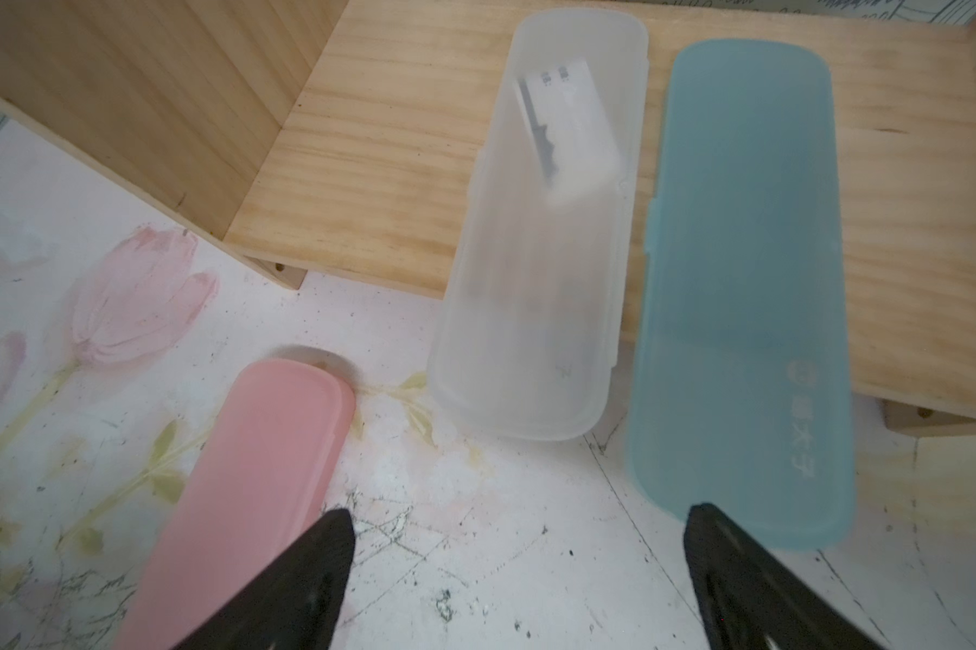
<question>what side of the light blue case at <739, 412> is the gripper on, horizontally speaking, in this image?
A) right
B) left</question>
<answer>B)</answer>
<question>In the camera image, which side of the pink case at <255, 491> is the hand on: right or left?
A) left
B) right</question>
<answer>B)</answer>
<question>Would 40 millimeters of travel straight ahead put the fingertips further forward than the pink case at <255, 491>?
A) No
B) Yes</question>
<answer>A)</answer>
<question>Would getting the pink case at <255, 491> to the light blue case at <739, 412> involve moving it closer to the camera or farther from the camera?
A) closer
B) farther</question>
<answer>A)</answer>
